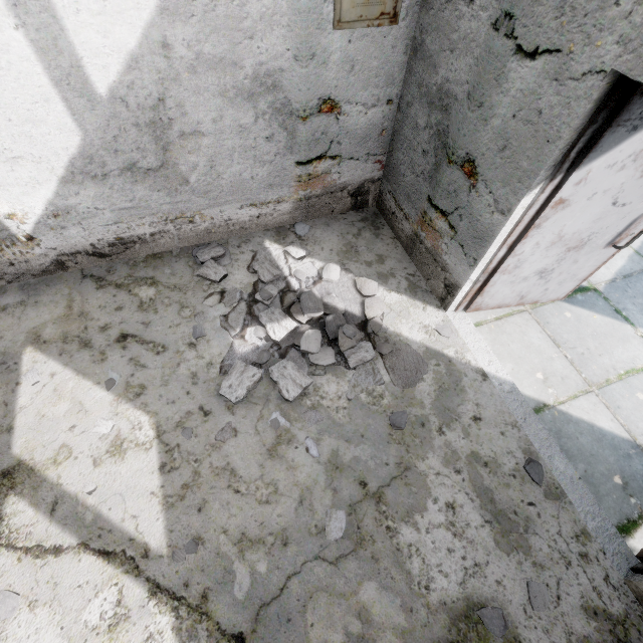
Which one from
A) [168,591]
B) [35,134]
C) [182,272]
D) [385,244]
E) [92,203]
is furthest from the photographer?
[385,244]

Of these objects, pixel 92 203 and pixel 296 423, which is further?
pixel 92 203

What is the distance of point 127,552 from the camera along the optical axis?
89.0 inches

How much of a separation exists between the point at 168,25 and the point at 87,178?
55.5 inches

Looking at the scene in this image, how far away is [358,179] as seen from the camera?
3.86 m

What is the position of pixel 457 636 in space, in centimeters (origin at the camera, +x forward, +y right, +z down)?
(211, 89, 206)

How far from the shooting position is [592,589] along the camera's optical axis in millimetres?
2264

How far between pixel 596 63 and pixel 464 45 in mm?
1051

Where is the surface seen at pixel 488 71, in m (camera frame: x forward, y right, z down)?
(2.22, 1.15, -1.72)

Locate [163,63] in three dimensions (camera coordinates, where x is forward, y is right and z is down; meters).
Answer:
(2.38, -1.17, -1.91)

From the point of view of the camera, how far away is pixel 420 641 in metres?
2.08

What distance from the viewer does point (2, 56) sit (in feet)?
6.82

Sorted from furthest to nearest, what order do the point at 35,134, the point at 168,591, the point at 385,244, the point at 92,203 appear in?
the point at 385,244
the point at 92,203
the point at 35,134
the point at 168,591

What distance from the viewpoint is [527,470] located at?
8.63 feet

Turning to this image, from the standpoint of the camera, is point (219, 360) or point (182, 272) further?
point (182, 272)

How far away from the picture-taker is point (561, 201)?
2.27 meters

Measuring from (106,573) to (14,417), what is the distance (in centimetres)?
153

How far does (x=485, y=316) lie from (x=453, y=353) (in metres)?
0.73

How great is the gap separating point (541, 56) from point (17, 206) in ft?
13.4

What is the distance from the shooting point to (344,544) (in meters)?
2.34

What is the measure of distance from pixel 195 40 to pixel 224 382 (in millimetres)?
2637

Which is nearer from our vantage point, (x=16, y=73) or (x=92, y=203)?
(x=16, y=73)

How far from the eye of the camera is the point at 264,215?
12.5 feet
